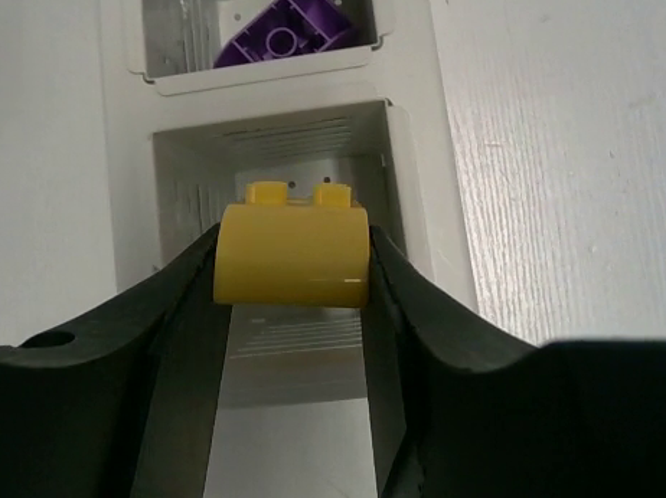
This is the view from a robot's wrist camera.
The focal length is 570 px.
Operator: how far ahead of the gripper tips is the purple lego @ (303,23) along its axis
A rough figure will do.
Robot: Looking down the gripper's axis, the fingertips are behind the purple lego @ (303,23) by 12 centimetres.
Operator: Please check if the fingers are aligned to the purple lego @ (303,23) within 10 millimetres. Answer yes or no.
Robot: no
